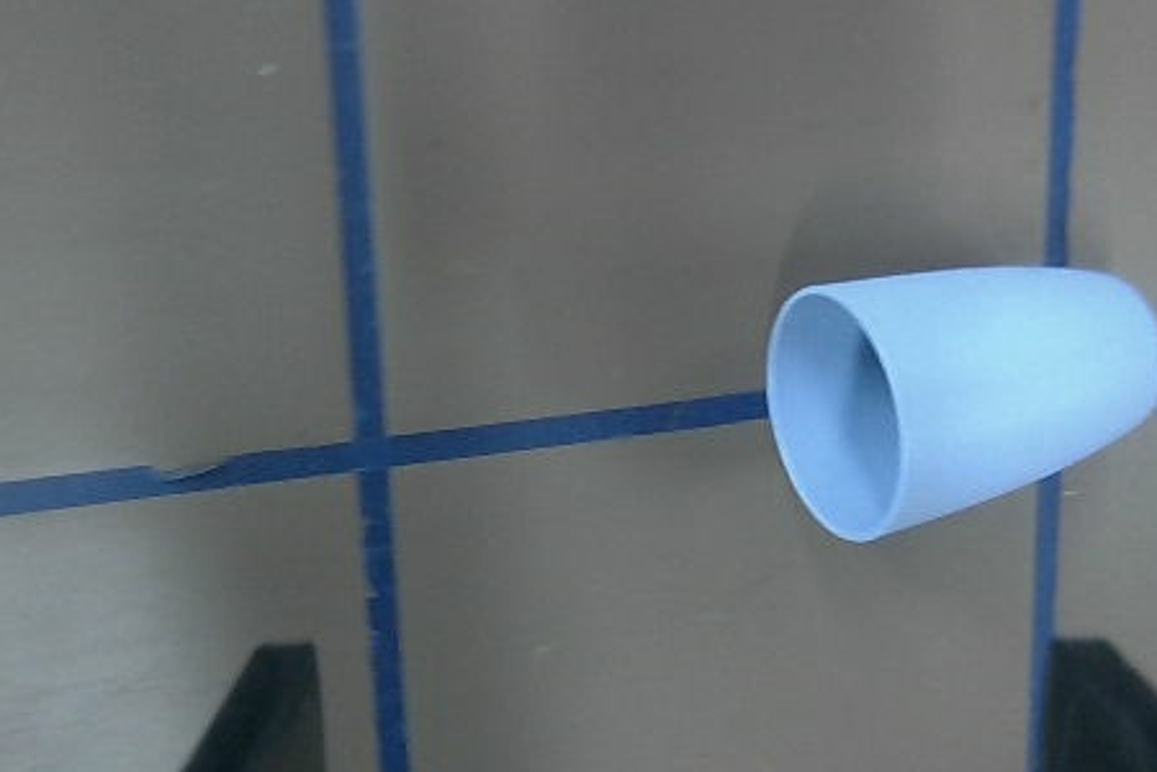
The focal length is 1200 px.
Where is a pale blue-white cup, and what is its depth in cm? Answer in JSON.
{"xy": [926, 395], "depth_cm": 33.0}
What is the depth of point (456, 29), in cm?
35.6
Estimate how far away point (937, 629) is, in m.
0.436
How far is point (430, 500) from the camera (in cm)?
38.0
